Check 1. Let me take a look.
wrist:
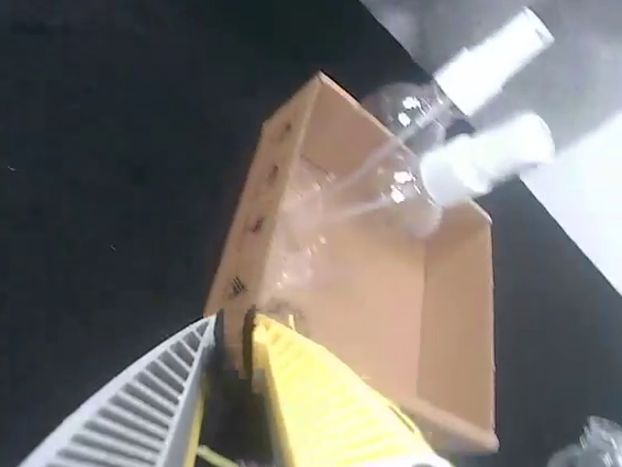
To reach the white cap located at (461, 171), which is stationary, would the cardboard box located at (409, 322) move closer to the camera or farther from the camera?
closer
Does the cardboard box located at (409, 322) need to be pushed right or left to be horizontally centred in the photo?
left
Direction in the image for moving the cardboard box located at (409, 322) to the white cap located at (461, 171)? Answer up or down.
up
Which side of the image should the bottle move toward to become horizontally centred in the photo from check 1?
left
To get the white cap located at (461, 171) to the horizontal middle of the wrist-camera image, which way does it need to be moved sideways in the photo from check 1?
left
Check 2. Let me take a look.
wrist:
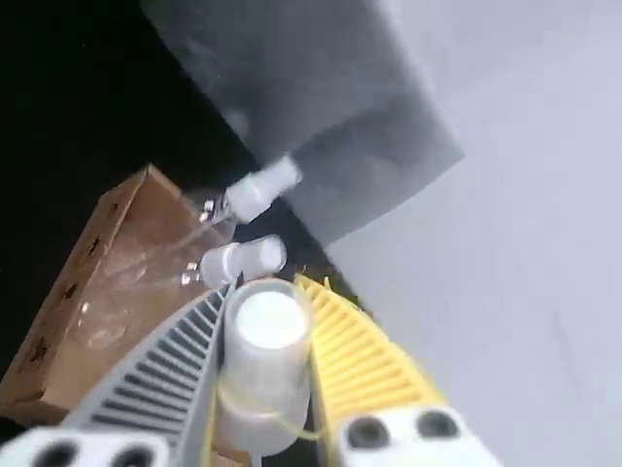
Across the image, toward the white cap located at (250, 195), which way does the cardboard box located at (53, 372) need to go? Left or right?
right
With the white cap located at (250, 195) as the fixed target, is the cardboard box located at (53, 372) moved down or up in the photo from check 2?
up
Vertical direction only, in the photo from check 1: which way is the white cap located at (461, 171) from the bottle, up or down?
down
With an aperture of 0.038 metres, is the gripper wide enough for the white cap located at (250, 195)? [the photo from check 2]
yes
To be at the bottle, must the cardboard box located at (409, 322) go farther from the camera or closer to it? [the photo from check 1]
closer
